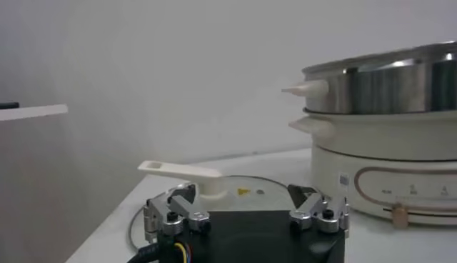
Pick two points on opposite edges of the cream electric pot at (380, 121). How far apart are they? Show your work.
Physical size: about 20.3 cm
Edges: (369, 55), (376, 214)
Apparent size = sqrt((376 - 369)^2 + (214 - 55)^2) = 159 px
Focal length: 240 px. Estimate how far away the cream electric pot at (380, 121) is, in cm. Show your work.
Depth = focal length * physical size / apparent size = 240 * 20.3 / 159 = 30.6 cm
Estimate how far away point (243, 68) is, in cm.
69.1
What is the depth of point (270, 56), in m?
0.687
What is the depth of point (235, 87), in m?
0.699
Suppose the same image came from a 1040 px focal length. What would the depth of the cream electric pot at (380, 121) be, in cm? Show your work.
Depth = focal length * physical size / apparent size = 1040 * 20.3 / 159 = 132.8 cm
